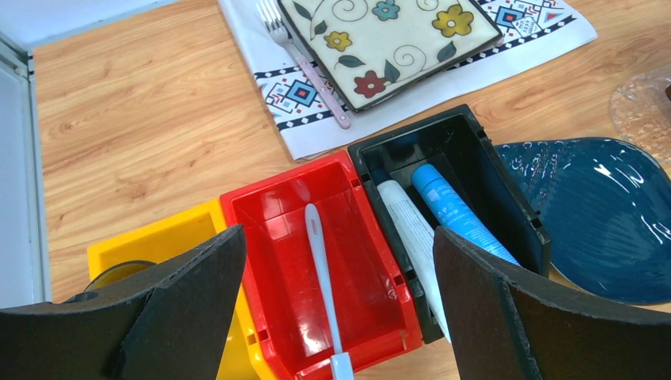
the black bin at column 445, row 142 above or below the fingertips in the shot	above
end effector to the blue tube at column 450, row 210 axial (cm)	10.8
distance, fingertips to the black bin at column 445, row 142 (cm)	23.9
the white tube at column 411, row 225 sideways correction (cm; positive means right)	6.5
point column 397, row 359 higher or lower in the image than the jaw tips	lower
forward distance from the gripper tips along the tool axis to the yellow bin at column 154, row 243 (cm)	7.7
